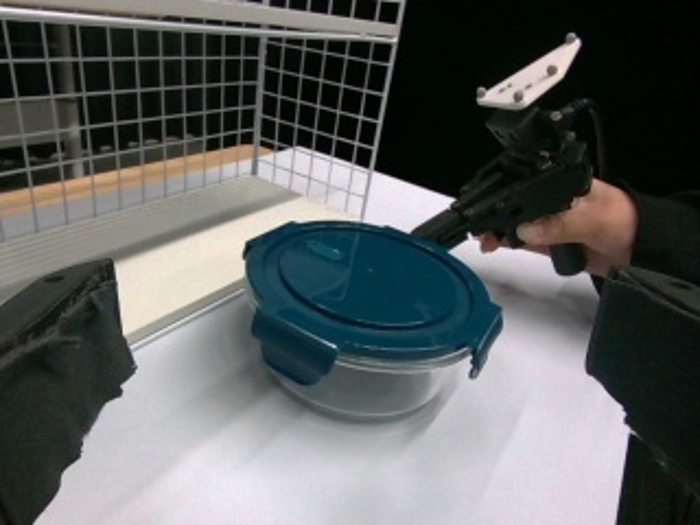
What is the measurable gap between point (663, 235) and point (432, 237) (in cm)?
16.9

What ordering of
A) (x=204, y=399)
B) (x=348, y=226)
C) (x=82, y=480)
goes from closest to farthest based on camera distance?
(x=82, y=480) → (x=204, y=399) → (x=348, y=226)

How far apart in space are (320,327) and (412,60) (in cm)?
91.7

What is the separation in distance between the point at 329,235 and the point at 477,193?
0.412 ft

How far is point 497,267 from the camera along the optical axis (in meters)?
0.49

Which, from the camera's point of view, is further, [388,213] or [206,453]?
[388,213]

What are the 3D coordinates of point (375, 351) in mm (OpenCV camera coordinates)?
(12, 43, 233)

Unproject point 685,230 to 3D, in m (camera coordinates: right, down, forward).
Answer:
(0.244, -0.023, 0.367)

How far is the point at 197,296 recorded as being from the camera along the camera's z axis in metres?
0.33

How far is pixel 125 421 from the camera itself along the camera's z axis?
9.55 inches

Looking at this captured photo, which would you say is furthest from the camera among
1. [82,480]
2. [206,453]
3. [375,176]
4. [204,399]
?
[375,176]

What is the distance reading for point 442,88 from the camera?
1012 millimetres

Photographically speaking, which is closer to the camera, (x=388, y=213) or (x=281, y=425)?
(x=281, y=425)

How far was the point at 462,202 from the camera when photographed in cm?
37.1

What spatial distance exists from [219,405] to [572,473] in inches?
7.88

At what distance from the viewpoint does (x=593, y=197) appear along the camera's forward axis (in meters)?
0.36

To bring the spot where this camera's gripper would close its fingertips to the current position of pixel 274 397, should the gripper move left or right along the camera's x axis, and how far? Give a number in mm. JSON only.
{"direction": "left", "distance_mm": 45}

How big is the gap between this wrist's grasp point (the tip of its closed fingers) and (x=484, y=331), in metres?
0.17

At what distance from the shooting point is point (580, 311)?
439mm

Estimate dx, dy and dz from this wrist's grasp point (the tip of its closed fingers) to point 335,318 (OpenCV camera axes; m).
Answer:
(-0.008, 0.022, 0.135)

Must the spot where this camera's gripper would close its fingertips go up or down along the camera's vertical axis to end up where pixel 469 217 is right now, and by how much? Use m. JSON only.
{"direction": "up", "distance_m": 0.040}

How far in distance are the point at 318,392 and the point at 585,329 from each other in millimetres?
259

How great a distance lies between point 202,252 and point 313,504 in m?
0.23

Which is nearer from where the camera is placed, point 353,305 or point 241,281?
point 353,305

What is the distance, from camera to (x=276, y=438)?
254mm

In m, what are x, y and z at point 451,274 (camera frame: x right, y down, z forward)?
(0.065, 0.008, 0.315)

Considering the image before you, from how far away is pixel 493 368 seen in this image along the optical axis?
0.34m
